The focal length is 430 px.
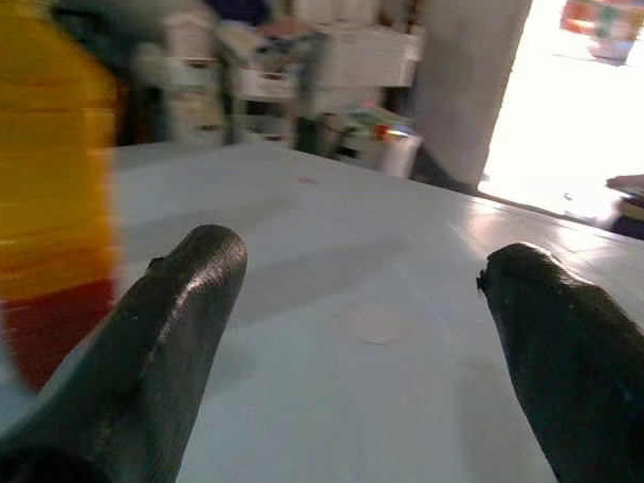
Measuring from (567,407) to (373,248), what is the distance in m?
0.360

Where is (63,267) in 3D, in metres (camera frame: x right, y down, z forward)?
(-0.134, 0.013, 0.223)

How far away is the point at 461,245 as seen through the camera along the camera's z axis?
47.2 centimetres

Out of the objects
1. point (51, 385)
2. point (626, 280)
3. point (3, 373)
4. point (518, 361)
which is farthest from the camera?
point (626, 280)

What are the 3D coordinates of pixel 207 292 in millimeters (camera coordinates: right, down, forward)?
(-21, 9, 79)

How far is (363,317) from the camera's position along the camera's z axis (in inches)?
12.57

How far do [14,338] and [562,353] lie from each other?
247 millimetres

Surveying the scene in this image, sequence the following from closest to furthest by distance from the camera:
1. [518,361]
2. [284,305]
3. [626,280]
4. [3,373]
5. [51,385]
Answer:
[51,385] < [518,361] < [3,373] < [284,305] < [626,280]

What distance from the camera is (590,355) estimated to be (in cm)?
6.6

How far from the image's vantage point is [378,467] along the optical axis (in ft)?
0.681

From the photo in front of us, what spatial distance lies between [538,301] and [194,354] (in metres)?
0.063

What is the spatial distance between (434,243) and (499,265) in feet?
1.225

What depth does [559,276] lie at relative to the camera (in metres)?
0.081

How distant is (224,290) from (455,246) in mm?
411

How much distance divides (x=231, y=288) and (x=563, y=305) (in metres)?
0.065

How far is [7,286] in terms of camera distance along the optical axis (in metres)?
0.207

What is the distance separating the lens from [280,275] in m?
0.358

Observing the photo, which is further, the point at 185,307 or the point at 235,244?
the point at 235,244

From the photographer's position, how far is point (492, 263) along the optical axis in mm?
102

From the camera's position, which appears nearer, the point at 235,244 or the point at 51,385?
the point at 51,385

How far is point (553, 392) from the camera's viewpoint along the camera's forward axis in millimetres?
74

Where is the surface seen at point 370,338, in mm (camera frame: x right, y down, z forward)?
(33, 67, 296)

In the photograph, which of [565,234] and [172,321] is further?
[565,234]
